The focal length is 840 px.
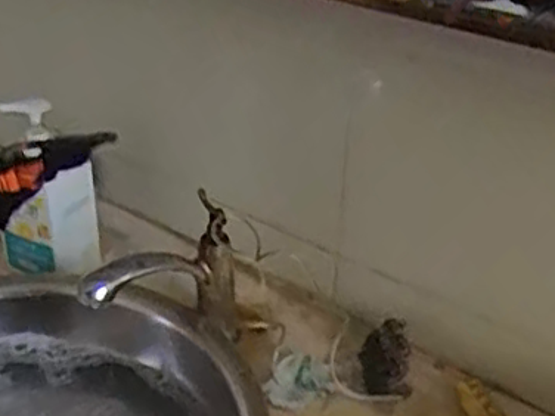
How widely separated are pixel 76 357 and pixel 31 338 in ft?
0.159

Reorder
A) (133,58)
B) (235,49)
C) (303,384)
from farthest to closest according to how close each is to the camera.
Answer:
(235,49) > (133,58) > (303,384)

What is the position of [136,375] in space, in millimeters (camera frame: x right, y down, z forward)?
(-115, 137, 684)

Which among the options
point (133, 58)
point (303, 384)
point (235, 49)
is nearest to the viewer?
point (303, 384)

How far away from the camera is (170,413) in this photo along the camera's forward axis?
2.137 ft

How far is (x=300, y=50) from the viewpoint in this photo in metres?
0.927

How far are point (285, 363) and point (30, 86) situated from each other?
345 mm

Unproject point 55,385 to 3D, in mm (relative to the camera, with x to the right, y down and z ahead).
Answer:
(-183, 146, 688)

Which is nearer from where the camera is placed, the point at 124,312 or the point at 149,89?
the point at 124,312

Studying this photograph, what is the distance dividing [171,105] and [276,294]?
24.3 cm

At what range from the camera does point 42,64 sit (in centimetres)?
74.4

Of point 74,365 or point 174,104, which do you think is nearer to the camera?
point 74,365

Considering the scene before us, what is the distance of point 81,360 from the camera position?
0.700 meters

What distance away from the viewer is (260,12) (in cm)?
84.3

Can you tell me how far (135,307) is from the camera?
0.713 m

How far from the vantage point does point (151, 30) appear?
0.768 meters

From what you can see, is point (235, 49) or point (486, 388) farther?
point (235, 49)

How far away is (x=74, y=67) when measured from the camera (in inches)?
30.22

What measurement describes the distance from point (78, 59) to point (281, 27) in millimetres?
226

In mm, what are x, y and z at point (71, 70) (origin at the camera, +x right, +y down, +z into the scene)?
(-189, -127, 770)

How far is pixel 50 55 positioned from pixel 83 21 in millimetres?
52

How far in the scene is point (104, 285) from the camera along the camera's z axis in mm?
619

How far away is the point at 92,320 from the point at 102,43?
24.8cm
